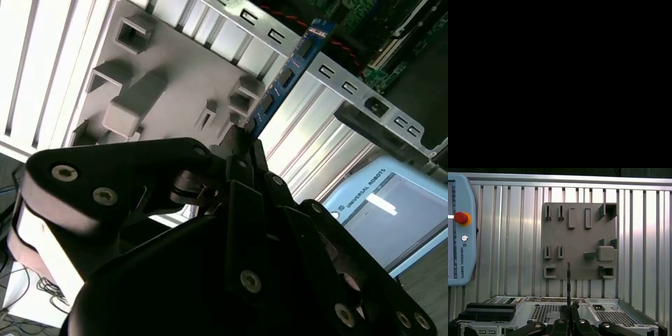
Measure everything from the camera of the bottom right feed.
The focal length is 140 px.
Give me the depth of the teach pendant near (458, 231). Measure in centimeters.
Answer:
35.7 centimeters
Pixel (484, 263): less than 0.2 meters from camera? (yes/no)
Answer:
No
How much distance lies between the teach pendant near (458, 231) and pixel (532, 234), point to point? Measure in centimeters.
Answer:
18.8 centimeters
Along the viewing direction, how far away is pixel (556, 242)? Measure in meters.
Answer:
0.389 meters
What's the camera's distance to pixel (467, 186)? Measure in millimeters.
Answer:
361 millimeters
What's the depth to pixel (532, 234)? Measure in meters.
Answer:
0.394 meters
